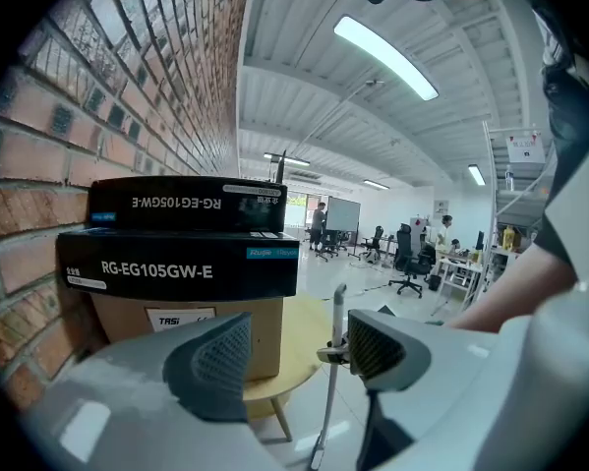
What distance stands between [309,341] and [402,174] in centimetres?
519.0

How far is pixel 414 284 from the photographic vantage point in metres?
2.03

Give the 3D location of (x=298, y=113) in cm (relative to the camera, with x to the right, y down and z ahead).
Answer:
(5.8, -212.5, 216.7)

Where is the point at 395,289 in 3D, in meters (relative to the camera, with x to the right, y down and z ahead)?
(1.748, 0.935, 2.180)

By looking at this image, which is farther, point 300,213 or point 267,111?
point 300,213

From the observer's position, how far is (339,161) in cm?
376.5

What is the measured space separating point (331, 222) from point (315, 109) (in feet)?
8.28

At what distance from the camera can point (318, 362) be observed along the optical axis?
0.964 feet

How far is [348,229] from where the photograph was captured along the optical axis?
12.872 ft

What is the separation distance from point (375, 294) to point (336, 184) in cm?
354.3

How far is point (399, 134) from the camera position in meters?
1.87

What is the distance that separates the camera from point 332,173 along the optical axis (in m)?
4.29

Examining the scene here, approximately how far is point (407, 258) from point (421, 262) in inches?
14.90

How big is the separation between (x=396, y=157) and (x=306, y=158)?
93.95 inches

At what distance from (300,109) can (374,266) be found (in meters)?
3.69

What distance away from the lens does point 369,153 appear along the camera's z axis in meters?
3.15

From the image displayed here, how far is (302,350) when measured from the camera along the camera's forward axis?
1.089 feet

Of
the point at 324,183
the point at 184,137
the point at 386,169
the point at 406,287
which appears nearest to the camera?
the point at 184,137

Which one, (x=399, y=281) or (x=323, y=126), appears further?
(x=323, y=126)

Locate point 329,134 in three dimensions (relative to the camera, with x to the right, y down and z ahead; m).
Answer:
(0.720, -2.097, 2.681)

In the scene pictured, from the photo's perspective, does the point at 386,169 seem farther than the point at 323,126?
Yes

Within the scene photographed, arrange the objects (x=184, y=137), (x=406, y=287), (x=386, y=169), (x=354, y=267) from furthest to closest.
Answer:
(x=386, y=169), (x=354, y=267), (x=406, y=287), (x=184, y=137)

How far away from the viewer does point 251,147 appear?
3527mm
